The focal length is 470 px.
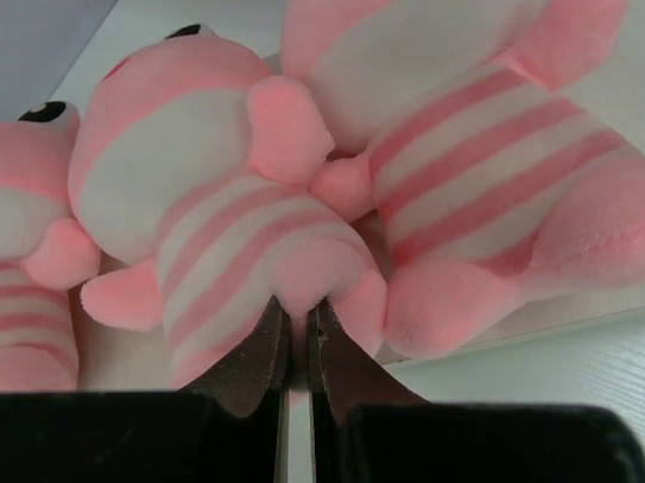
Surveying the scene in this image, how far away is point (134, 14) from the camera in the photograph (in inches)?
18.95

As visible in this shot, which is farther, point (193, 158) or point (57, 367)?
point (57, 367)

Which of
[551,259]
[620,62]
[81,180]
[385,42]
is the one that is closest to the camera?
[551,259]

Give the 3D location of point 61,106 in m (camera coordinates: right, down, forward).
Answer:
(-0.157, -0.081, 0.274)

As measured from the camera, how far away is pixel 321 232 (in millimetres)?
145

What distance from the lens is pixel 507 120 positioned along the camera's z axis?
0.156m

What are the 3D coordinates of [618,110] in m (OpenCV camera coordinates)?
(0.129, -0.057, 0.203)

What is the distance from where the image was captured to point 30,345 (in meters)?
0.206

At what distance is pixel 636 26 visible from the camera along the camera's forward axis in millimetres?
218

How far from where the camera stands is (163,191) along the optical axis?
0.182 m

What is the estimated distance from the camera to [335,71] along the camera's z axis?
0.171m

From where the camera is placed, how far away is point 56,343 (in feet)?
0.706

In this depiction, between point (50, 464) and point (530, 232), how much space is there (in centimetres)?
14.3

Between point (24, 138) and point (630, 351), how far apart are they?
1.065 ft

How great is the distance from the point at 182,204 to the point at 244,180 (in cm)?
2.7

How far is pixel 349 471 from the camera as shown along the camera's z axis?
0.034 meters

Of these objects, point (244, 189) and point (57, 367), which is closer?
point (244, 189)

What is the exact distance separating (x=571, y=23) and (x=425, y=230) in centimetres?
8.2

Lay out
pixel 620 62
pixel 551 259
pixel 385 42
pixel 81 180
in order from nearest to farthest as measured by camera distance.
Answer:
1. pixel 551 259
2. pixel 385 42
3. pixel 81 180
4. pixel 620 62

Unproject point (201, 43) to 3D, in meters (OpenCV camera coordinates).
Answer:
(-0.049, -0.080, 0.185)

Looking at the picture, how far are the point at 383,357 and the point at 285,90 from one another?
0.115m

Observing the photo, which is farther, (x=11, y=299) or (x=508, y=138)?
(x=11, y=299)

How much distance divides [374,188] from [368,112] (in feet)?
0.096
